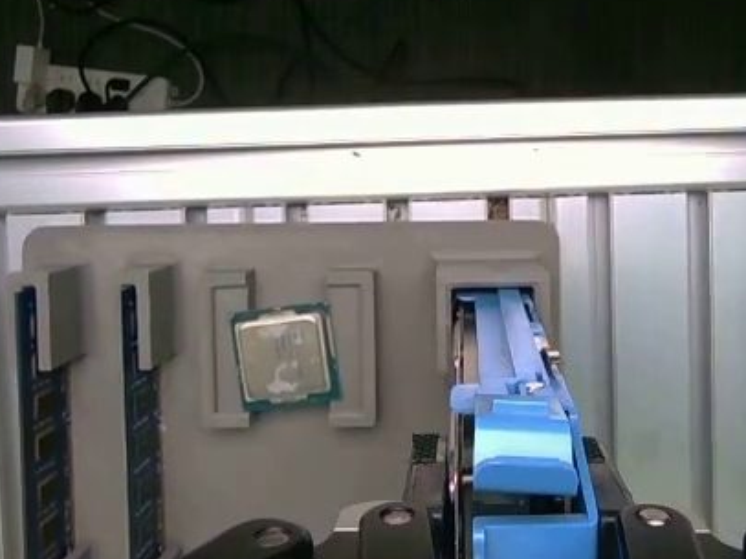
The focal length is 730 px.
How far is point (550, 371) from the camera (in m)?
0.170
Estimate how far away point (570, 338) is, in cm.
29.2
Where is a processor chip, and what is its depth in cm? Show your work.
Position in the image: (285, 360)
Edges: (278, 308), (292, 405)
Apparent size = sqrt((292 - 278)**2 + (405 - 308)**2) = 98 px
Real size ~ 3.6 cm
Depth = focal length * real size / apparent size = 730 * 3.6 / 98 = 26.8 cm
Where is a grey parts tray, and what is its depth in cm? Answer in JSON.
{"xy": [297, 462], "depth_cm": 28.1}
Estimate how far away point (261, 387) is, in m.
0.269
